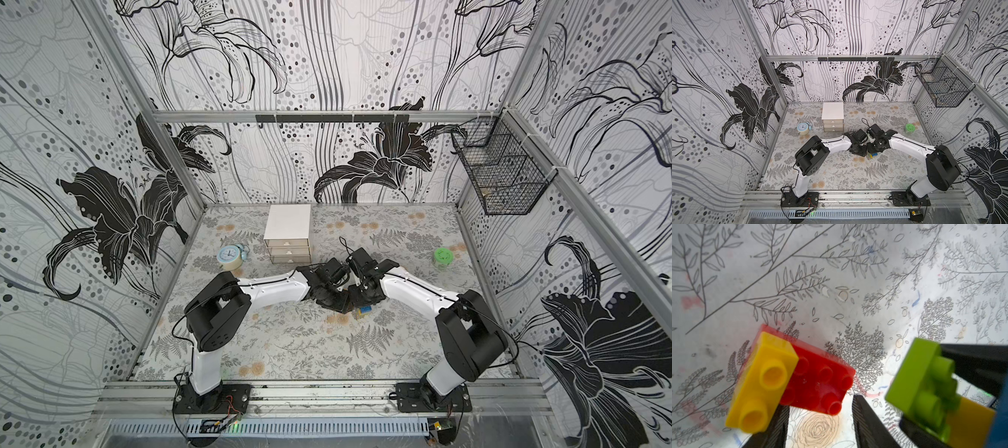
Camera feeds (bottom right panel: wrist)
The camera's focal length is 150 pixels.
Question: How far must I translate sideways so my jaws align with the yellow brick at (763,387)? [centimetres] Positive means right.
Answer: -2.0

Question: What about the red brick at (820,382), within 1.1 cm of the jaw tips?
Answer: No

